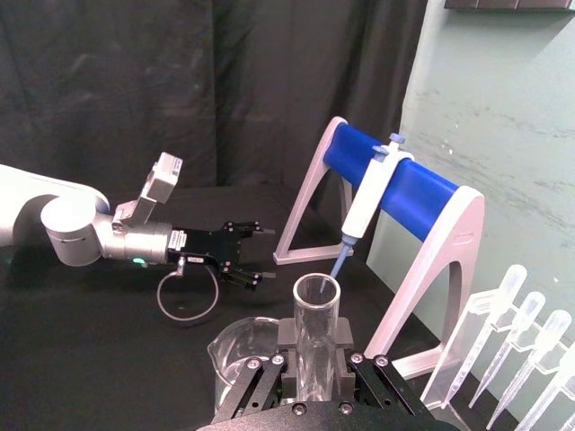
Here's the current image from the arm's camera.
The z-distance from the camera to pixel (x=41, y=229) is 663 millimeters.
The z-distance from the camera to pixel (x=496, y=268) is 758 millimeters.
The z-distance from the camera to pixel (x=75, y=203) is 442 millimeters.
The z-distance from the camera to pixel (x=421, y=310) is 987 millimeters.
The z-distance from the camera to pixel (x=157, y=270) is 603 millimeters.
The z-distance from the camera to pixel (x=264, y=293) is 588 millimeters.
